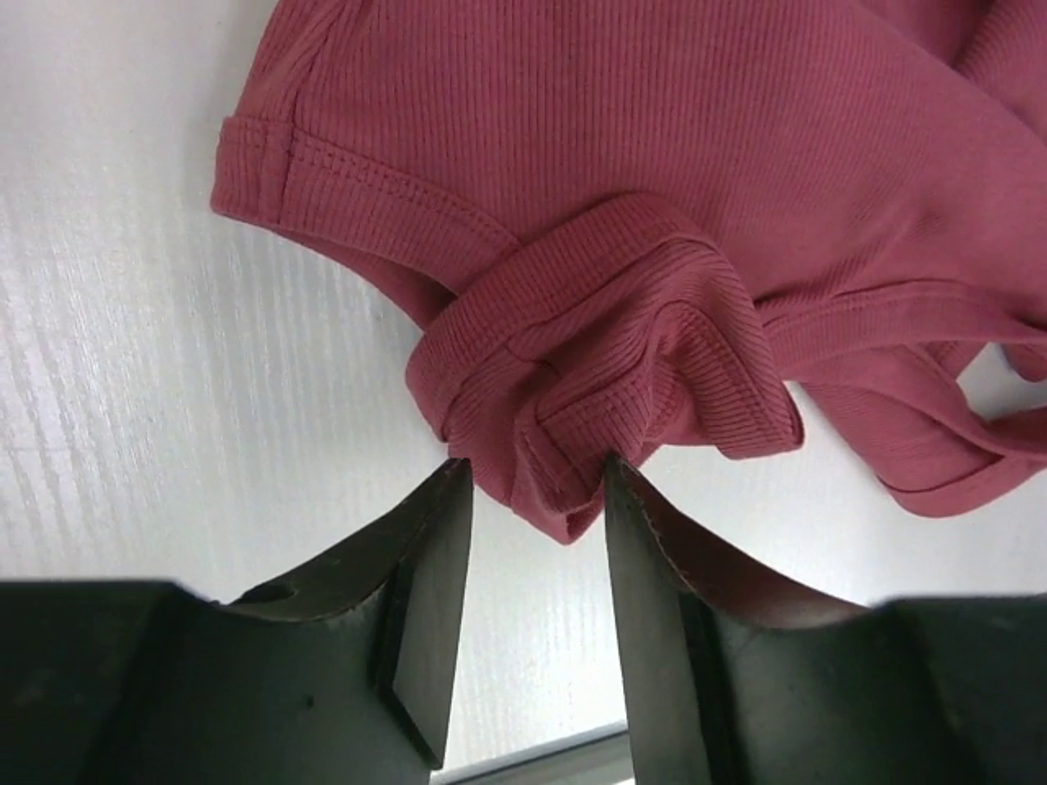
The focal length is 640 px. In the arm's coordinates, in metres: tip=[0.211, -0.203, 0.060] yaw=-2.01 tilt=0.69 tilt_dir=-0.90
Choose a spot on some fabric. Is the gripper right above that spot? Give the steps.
Fabric: at (642, 213)
Spot straight below the gripper: (535, 475)
Gap right in the picture ≈ 0.027 m
Gap up in the picture ≈ 0.059 m
Picture right, in the arm's axes = (cos(yaw), sin(yaw)) = (cos(-2.01), sin(-2.01)) = (-0.425, -0.905)
Picture up, in the arm's axes = (-sin(yaw), cos(yaw)) = (0.905, -0.425)
Move = gap right * picture right + gap up * picture up = 0.027 * (-0.425, -0.905) + 0.059 * (0.905, -0.425) = (0.042, -0.050) m
Target = tip + move = (0.211, -0.203) + (0.042, -0.050) = (0.253, -0.253) m
Length of the move = sqrt(0.042^2 + (-0.050)^2) = 0.065 m
Lined up (within 0.02 m)? 0.065 >= 0.02, so no
